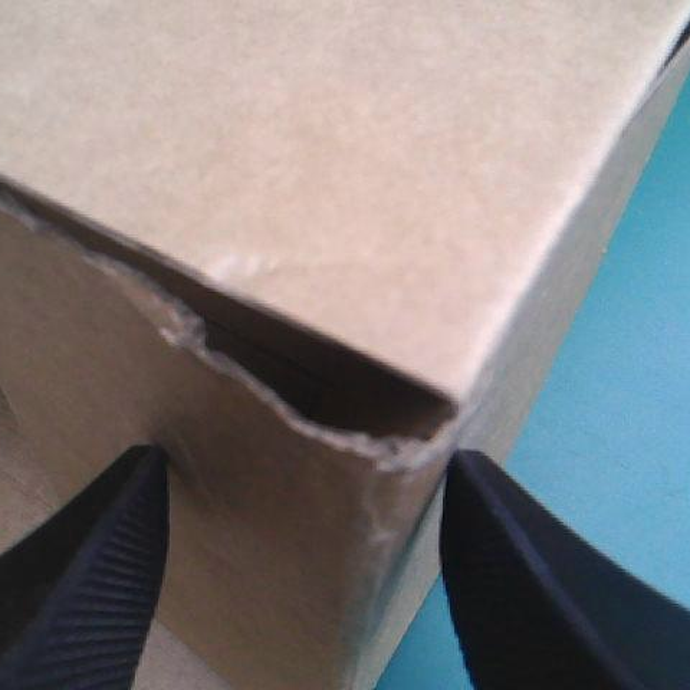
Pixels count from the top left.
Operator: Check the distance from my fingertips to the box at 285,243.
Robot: 0.053m
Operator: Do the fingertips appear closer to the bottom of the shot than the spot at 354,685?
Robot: no
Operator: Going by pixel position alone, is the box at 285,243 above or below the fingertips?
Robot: above
